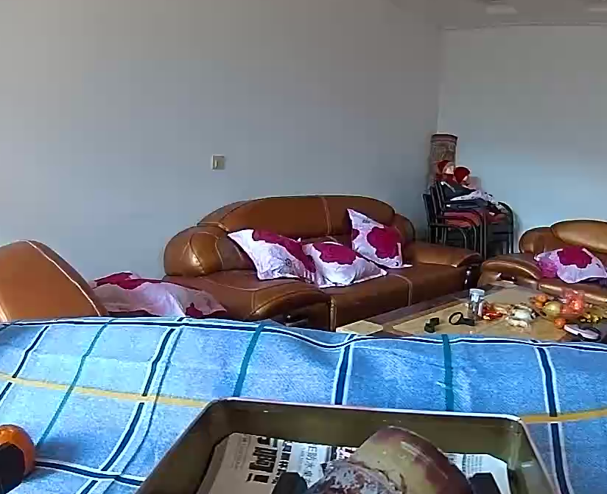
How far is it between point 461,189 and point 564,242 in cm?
103.1

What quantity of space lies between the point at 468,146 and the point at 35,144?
371.8 centimetres

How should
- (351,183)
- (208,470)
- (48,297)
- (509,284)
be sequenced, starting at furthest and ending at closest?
(351,183) > (509,284) > (48,297) > (208,470)

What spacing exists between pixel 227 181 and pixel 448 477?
2892 mm

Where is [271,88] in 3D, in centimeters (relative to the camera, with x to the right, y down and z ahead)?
(-25.2, -111.5, 304.3)

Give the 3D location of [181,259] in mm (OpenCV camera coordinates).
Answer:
(-682, 43, 2487)

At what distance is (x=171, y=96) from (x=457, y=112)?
2.927 meters

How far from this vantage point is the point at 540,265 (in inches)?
118.09

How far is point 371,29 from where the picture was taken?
3.666 metres

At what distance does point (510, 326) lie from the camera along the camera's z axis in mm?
1555

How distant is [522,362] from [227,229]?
2.391m

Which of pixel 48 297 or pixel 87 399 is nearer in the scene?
pixel 87 399

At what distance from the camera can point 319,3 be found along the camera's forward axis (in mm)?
3231

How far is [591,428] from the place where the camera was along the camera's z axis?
24.9cm

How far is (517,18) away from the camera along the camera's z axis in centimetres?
365.2

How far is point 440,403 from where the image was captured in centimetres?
29.3

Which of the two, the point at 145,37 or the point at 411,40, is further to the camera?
the point at 411,40

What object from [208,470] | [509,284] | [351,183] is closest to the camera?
[208,470]

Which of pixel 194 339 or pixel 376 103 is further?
pixel 376 103

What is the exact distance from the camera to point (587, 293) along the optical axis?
97.75 inches

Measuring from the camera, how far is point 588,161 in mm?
3437

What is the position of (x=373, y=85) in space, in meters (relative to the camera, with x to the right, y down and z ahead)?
(0.538, -1.429, 3.745)

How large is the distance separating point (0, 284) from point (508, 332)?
1658mm
